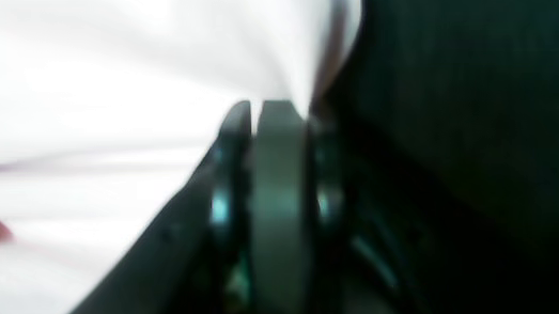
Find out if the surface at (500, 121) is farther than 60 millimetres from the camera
Yes
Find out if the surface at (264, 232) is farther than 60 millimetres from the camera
Yes
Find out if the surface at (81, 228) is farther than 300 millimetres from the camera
No
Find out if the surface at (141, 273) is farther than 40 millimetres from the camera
Yes
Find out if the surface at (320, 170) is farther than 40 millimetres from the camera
Yes
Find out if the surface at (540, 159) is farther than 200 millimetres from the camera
No
